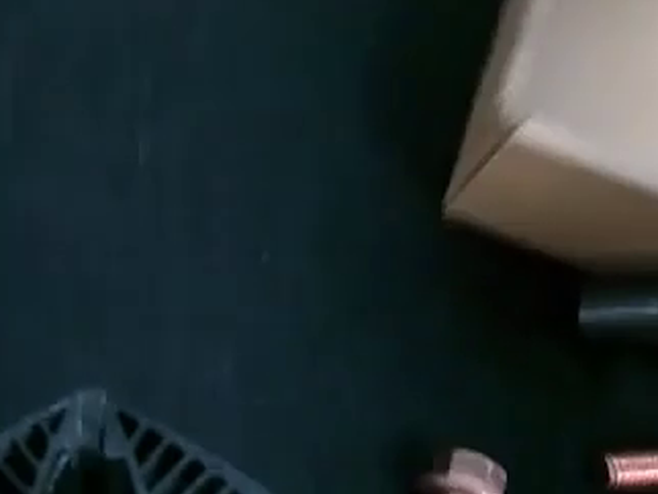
Any idea how far point (473, 190) is from point (340, 413)?
(A) 3.7 centimetres
(B) 2.3 centimetres
(C) 6.1 centimetres
C

does the camera sit more than 10 centimetres from point (473, 190)
(A) Yes
(B) No
A

What's the z-distance of point (70, 215) from the camera?
(A) 14.6 centimetres
(B) 21.7 centimetres
B

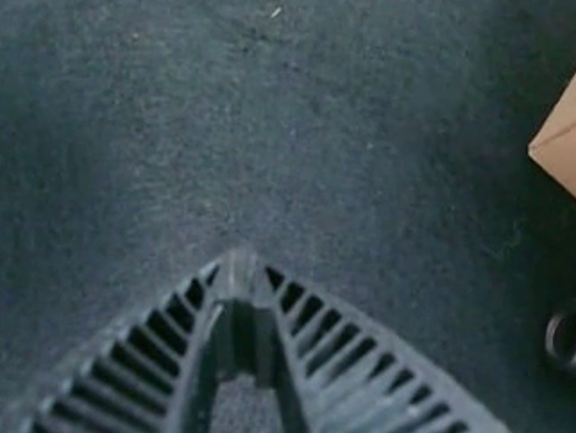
Any idea how far point (120, 129) is from point (376, 169)?
(A) 6.0 centimetres
(B) 3.3 centimetres
A

does the camera sit more than 24 centimetres from point (185, 201)
(A) No
(B) Yes
A

What's the z-distance of point (333, 176) from the camera?
(A) 8.8 centimetres
(B) 19.0 centimetres
B

